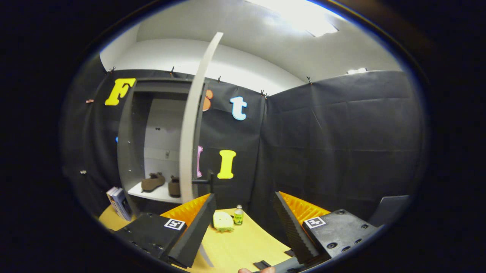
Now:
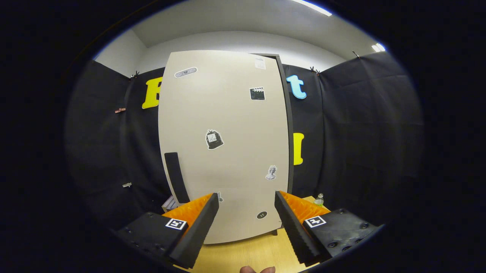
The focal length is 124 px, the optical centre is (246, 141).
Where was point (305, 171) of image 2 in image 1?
[233, 185]
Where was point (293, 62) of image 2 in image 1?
[246, 83]
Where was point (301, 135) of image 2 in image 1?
[233, 153]
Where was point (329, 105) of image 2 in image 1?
[267, 128]
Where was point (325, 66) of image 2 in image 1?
[277, 90]
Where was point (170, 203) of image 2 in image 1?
[113, 192]
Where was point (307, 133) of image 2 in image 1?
[240, 152]
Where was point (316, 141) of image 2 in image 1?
[249, 160]
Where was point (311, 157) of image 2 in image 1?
[242, 173]
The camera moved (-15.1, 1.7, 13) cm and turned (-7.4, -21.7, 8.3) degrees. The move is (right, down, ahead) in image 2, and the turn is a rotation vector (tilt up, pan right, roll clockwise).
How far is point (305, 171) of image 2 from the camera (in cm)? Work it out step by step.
In image 1: (233, 185)
Lens distortion: too large to triangulate
Depth ~ 103.0 cm
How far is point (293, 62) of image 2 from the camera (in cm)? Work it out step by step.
In image 1: (246, 83)
Lens distortion: too large to triangulate
Depth ~ 94.0 cm
